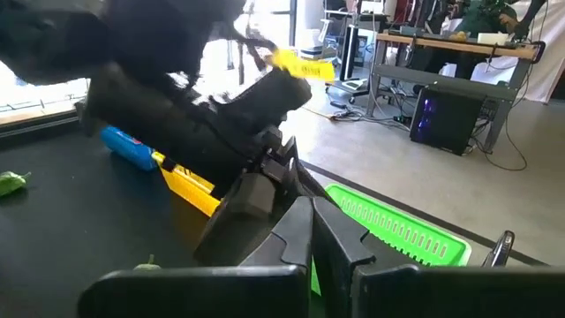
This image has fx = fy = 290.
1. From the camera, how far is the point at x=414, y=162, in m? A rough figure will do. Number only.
2.30
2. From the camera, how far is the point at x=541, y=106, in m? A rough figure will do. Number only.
3.74
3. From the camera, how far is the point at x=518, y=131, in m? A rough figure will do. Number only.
2.98
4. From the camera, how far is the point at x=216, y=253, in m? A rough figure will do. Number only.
0.15
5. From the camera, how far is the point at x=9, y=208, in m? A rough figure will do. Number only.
0.37
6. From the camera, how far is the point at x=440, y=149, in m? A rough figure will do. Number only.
2.51
